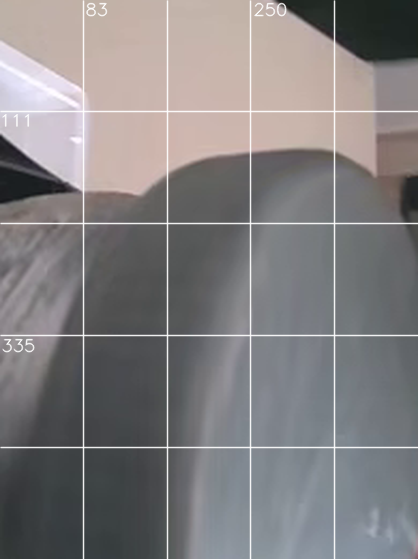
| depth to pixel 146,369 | 5.1 centimetres |
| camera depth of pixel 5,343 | 5.3 centimetres |
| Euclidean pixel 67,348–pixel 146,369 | 0.5 centimetres |
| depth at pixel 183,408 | 5.0 centimetres |
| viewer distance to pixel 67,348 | 5.2 centimetres |
